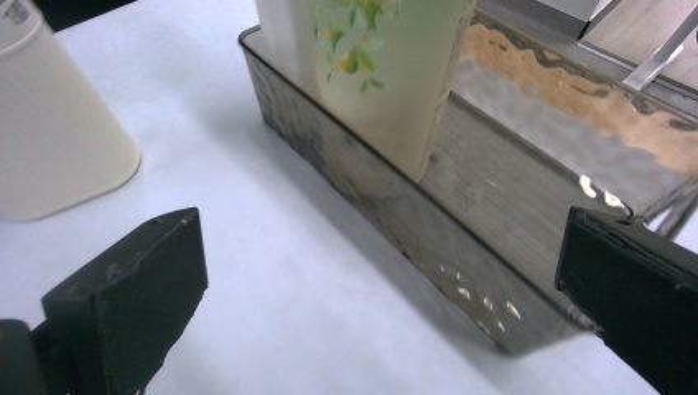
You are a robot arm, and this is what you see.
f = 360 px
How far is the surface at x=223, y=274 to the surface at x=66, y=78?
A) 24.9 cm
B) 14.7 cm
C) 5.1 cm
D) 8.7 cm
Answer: B) 14.7 cm
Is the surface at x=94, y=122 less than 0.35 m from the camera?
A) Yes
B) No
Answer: A) Yes
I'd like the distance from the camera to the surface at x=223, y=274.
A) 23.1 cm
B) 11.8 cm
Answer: A) 23.1 cm
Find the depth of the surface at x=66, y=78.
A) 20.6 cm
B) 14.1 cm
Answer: A) 20.6 cm
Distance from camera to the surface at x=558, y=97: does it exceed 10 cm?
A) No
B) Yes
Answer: B) Yes
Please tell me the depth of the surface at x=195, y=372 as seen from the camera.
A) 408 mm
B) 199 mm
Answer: B) 199 mm
